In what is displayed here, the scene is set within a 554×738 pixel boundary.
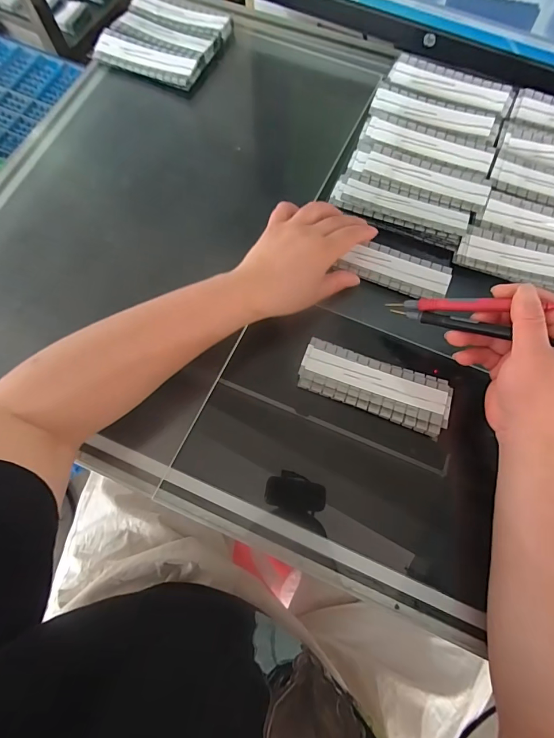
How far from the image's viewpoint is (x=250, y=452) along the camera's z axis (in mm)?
1389

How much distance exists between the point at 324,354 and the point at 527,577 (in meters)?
0.22

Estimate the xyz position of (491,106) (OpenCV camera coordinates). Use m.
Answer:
(0.238, -0.292, 0.425)

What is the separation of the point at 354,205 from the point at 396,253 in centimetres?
6.4

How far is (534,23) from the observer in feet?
1.29

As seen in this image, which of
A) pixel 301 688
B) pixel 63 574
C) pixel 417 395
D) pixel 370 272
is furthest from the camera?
pixel 63 574

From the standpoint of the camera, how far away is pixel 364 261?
377 mm

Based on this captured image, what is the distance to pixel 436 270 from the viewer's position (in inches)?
14.69

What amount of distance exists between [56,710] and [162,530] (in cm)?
18.8

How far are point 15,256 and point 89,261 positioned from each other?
0.07 metres

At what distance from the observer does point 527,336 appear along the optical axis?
0.878ft

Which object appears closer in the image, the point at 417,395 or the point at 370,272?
the point at 417,395

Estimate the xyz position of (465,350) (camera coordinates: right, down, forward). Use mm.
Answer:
(156, -15, 317)

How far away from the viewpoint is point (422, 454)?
104.3 centimetres

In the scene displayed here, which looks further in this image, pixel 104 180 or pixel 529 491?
pixel 104 180

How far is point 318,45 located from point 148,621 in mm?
720

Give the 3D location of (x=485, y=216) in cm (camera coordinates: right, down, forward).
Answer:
(20.9, -15.3, 38.3)

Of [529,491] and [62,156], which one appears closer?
[529,491]

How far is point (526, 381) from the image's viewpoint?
0.873ft

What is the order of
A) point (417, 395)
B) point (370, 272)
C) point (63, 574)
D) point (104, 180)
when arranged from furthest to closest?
point (63, 574), point (104, 180), point (370, 272), point (417, 395)

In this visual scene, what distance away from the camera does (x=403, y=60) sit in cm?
44.2

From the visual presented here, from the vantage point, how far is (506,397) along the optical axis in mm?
277

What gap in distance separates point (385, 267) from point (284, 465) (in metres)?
1.15
